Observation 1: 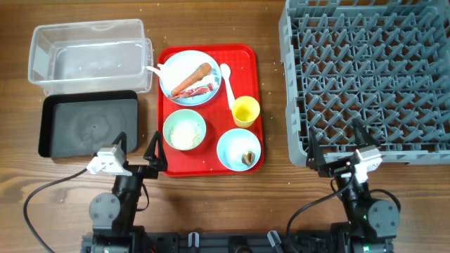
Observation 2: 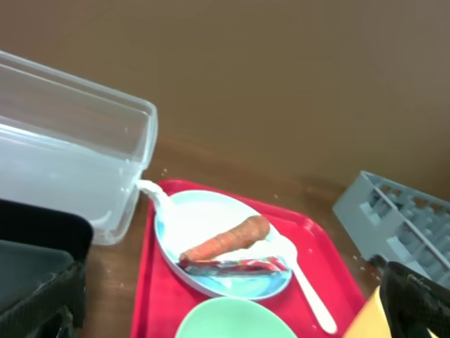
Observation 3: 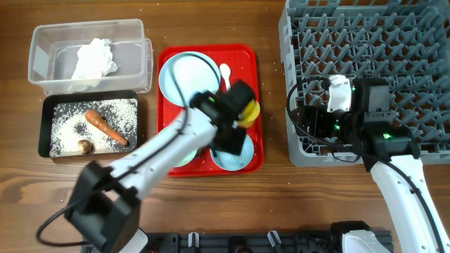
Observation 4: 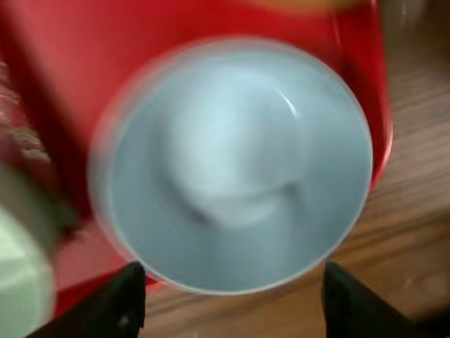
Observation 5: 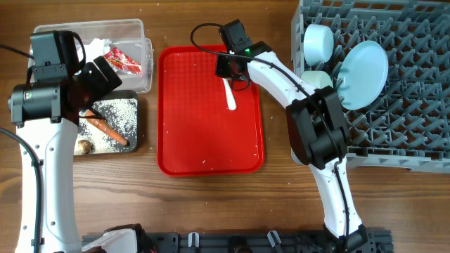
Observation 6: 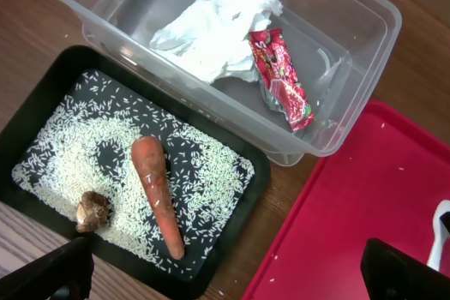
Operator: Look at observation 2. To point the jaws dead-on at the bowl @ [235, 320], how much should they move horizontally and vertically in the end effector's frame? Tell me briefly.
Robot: Translate 0.0 inches to the right and 6.8 inches down.
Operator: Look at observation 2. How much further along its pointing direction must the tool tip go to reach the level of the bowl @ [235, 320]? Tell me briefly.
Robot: Close to 4.6 inches.
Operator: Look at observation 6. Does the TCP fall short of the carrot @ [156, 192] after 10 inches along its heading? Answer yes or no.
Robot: No.
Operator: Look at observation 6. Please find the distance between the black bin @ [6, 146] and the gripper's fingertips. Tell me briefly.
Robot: 12.4 inches in a straight line.
